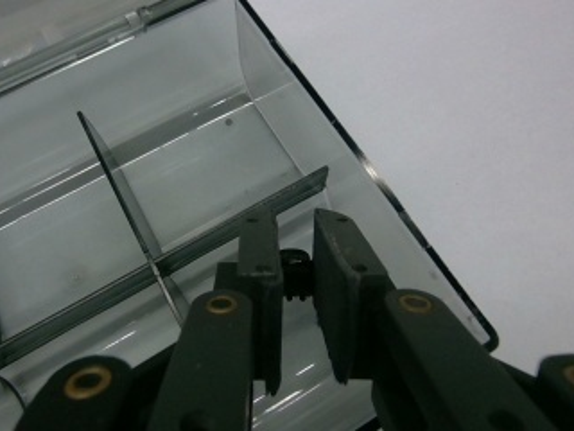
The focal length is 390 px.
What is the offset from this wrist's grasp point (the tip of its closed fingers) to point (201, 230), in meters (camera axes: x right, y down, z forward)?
(-0.033, -0.001, 0.025)

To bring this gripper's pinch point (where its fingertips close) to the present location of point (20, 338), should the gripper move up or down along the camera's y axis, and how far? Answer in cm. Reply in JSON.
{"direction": "down", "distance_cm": 3.2}

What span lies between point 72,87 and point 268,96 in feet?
0.277

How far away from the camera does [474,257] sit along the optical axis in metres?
0.141

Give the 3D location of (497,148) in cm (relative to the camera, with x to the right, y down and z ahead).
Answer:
(8.2, -2.6, 15.7)

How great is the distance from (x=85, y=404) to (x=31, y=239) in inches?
4.32

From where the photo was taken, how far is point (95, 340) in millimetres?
124

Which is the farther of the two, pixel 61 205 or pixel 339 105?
pixel 339 105

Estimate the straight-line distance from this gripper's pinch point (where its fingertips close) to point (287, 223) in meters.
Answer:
0.028

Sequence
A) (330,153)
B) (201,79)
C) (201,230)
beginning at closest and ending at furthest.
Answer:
(330,153) → (201,230) → (201,79)

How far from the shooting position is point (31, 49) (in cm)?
16.1

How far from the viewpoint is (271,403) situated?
0.121 metres

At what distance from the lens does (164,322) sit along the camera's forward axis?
127mm

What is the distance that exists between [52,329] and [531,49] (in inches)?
8.62

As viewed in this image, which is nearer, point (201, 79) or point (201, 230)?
point (201, 230)

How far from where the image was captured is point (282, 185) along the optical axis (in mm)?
146

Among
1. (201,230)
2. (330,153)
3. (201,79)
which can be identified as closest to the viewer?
(330,153)

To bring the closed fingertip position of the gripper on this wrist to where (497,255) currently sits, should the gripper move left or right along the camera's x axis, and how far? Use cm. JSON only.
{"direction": "right", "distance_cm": 7.1}

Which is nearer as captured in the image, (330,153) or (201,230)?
(330,153)

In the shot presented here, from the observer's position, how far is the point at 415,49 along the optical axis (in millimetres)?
171

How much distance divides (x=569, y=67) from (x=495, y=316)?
115 mm

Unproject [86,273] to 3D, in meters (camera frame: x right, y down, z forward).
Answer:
(-0.070, 0.020, 0.131)

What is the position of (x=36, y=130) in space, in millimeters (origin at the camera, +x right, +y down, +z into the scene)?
(-100, -34, 147)

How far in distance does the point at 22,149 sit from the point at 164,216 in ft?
0.211

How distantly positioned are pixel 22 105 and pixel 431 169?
16.5 centimetres

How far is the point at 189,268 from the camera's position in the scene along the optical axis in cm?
13.3

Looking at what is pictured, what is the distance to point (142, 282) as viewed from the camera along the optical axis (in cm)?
13.0
